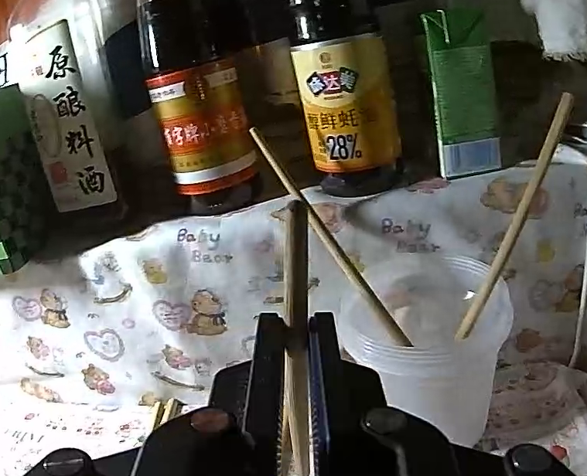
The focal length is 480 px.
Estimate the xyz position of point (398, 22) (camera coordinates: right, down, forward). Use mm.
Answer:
(76, -154, 311)

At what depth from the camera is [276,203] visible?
314mm

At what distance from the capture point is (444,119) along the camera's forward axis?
0.277 metres

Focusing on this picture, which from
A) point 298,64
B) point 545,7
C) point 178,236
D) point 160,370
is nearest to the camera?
point 545,7

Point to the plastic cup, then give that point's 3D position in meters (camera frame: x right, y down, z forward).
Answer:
(434,364), at (0.067, 0.061, 0.214)

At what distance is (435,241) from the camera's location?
0.286m

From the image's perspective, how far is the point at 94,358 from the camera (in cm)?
35.7

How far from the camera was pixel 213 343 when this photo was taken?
1.100ft

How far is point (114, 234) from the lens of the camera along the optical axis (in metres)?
0.328

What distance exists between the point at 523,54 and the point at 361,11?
16.6cm

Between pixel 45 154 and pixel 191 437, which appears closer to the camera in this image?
pixel 191 437

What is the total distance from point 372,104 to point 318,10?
0.066 meters

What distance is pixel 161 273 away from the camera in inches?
12.39

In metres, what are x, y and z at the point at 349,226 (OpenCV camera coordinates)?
(0.034, -0.007, 0.289)

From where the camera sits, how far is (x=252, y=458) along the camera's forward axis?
0.249 feet

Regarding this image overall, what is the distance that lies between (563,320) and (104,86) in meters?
0.385

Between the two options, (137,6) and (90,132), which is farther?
(90,132)

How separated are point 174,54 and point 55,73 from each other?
0.092 m
